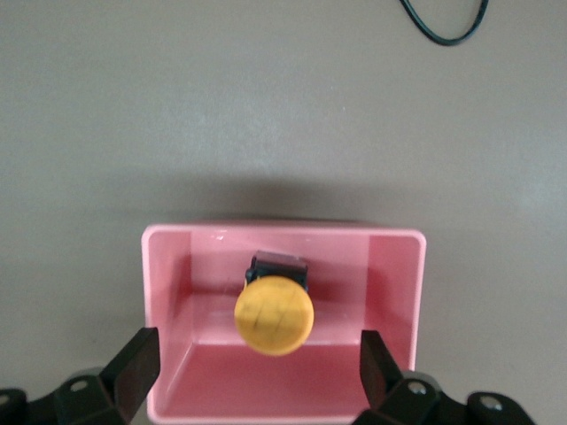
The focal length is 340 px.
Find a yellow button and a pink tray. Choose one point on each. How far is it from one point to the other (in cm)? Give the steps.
Yellow button: pixel (275, 314), depth ≈ 16.3 cm
Pink tray: pixel (365, 276), depth ≈ 25.0 cm
Difference across the image ≈ 6.3 cm
Depth difference = 25.0 - 16.3 = 8.7 cm
Straight-line distance = sqrt(difference across the image^2 + depth difference^2) = sqrt(6.3^2 + 8.7^2) = 10.7 cm
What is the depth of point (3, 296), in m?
0.235
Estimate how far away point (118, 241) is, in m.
0.236
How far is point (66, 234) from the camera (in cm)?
23.3
